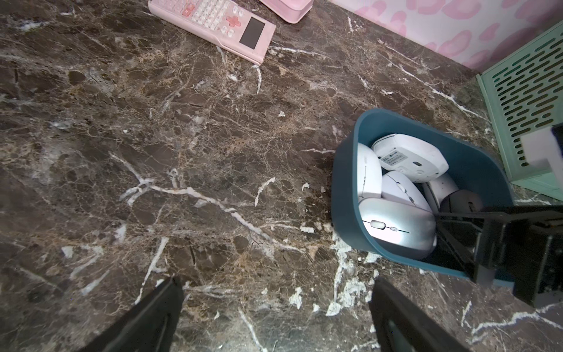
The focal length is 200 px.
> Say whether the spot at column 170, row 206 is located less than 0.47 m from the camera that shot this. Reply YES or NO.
YES
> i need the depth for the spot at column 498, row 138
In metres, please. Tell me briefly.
It's about 0.406 m away.
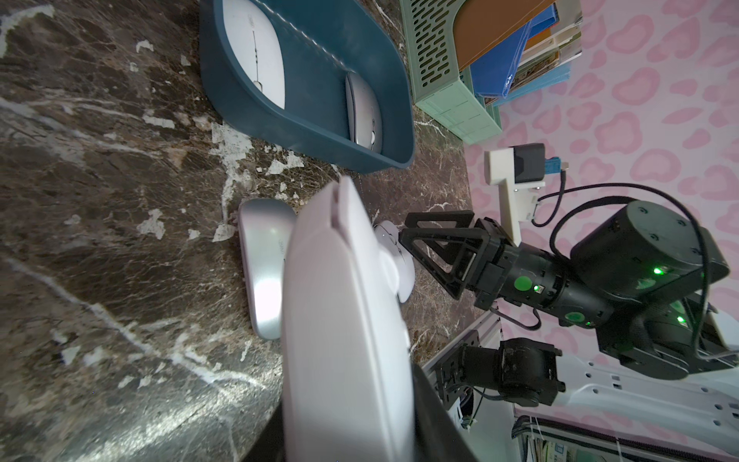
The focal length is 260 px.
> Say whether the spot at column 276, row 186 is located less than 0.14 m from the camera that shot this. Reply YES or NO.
NO
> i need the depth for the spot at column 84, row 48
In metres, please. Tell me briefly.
It's about 0.159 m away.
